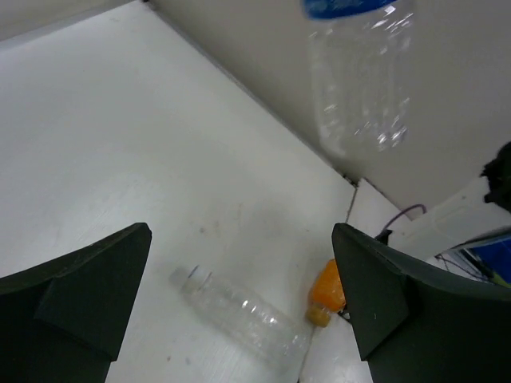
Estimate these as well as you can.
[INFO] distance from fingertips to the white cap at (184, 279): 14 inches
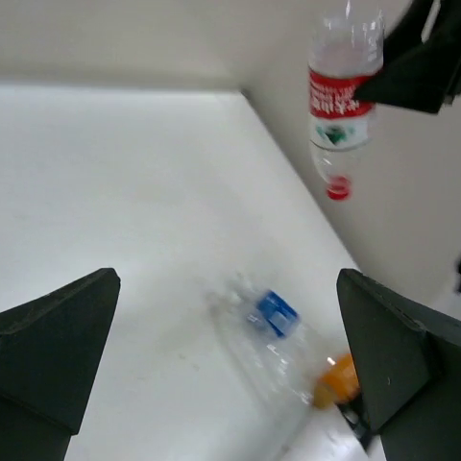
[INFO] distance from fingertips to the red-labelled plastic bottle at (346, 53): 10 inches
